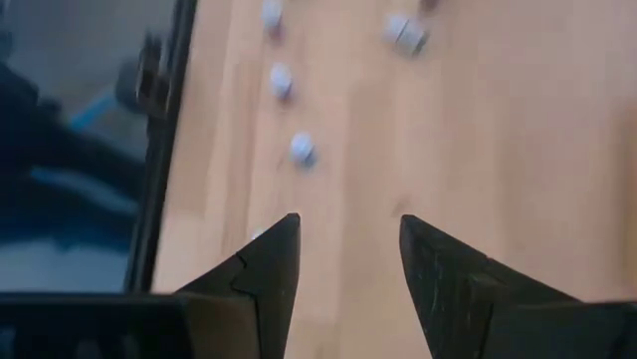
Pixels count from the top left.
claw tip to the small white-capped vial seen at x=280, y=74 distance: 23.4 centimeters.
